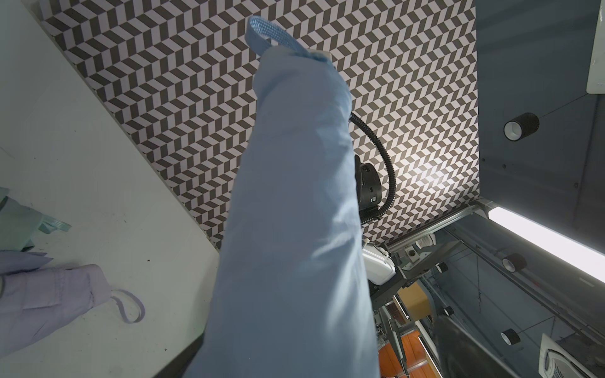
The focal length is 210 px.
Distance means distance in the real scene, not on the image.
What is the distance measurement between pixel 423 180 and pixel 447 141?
0.455 ft

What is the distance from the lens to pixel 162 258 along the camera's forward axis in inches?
17.06

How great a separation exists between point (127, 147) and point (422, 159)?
814 millimetres

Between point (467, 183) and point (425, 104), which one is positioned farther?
point (467, 183)

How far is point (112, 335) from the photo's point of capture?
0.298 meters

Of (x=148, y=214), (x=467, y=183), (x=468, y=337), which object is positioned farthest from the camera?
(x=467, y=183)

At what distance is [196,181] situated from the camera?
0.615m

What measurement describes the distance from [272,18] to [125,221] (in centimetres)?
51.4

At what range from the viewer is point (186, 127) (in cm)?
55.5

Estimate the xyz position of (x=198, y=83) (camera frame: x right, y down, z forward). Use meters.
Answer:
(-0.301, -0.275, 0.525)

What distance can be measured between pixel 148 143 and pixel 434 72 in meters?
0.813

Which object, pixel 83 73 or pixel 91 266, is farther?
pixel 83 73

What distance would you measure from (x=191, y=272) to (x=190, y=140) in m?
0.323

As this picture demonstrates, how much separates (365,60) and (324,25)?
0.427 feet

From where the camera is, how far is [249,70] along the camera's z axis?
53.3 cm

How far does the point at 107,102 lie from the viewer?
0.497 metres

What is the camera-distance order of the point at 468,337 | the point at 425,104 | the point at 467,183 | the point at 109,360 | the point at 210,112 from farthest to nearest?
1. the point at 467,183
2. the point at 425,104
3. the point at 210,112
4. the point at 109,360
5. the point at 468,337

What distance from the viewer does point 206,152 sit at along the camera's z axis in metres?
0.589

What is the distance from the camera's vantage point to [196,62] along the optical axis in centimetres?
50.5

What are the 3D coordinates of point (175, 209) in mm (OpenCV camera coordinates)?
(-360, 20, 528)

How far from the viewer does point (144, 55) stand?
48.0 cm

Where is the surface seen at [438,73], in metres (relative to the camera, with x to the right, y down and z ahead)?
(0.350, -0.354, 0.622)
